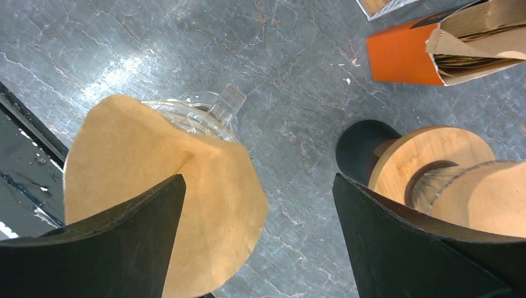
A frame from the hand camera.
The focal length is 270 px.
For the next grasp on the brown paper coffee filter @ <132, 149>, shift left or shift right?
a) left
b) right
a
